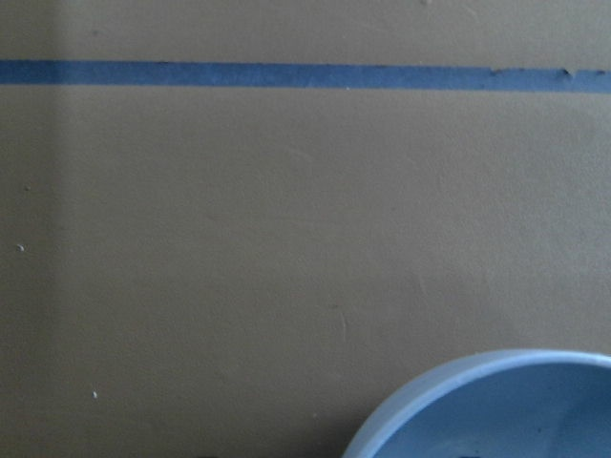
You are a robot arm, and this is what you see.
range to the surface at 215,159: 17.5 centimeters
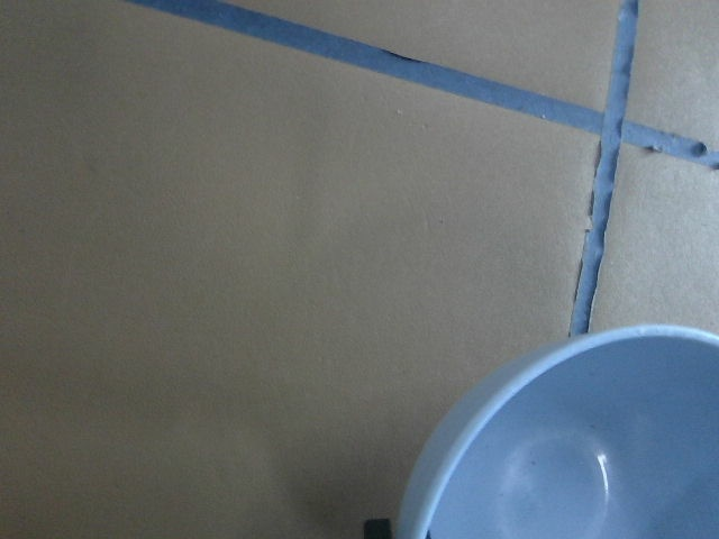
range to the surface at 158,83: 18.8 centimeters
